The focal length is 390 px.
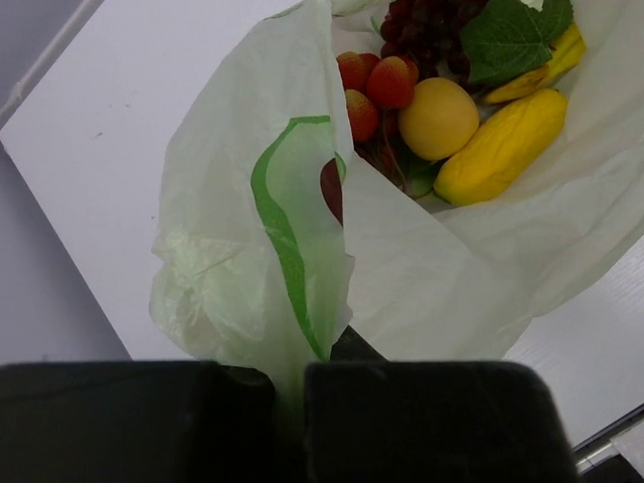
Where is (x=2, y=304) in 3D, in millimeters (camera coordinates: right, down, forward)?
(-343, 61, 415)

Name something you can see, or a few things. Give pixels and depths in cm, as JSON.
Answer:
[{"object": "green leaf", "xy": [509, 40], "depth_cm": 27.7}]

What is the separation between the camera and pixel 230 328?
8.7 centimetres

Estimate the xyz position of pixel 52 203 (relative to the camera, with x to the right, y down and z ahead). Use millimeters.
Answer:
(-351, -56, 502)

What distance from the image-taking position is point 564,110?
294 millimetres

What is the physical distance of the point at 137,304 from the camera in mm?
452

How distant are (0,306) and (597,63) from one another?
1.988ft

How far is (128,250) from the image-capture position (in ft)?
1.508

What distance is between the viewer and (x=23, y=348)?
15.77 inches

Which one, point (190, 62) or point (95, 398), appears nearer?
point (95, 398)

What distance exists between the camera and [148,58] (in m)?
0.463

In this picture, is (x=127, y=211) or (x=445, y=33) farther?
(x=127, y=211)

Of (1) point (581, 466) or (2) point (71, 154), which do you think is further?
(2) point (71, 154)

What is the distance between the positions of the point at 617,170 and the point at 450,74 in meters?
0.153

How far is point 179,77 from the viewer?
44.7cm

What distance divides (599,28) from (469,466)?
399mm

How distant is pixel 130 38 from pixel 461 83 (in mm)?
397

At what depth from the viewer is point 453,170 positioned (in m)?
0.312
